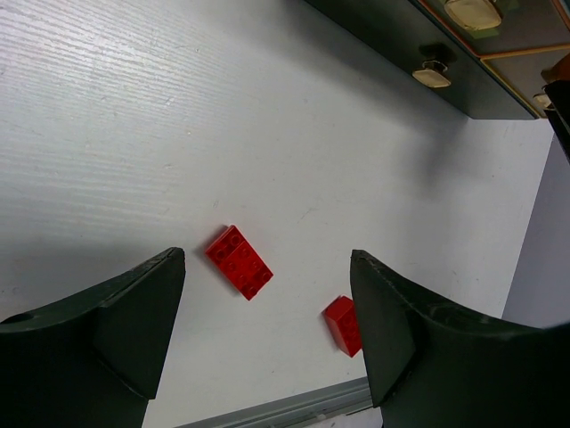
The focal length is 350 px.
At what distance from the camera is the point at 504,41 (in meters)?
0.261

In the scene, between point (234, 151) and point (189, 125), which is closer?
point (189, 125)

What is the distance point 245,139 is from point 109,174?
0.107 metres

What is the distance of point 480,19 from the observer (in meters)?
0.224

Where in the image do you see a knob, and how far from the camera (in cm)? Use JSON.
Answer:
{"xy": [432, 76], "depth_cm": 32.3}

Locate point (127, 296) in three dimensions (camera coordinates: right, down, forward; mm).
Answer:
(-41, 22, 95)

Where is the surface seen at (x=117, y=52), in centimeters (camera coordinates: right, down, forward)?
(-10.3, -10.6, 22.1)

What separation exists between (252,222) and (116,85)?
0.482 feet

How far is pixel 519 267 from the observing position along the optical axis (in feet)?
2.314

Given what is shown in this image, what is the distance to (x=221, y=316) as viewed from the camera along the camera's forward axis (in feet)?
1.014

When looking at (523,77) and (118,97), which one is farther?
(523,77)

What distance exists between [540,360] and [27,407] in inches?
3.24

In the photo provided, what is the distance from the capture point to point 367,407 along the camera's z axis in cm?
46.9

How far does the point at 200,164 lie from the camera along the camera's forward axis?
0.269m

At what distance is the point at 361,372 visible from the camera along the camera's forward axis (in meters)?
0.449

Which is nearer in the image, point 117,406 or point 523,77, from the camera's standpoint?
point 117,406

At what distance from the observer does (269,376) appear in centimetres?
35.8

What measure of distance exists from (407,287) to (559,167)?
30.27 inches
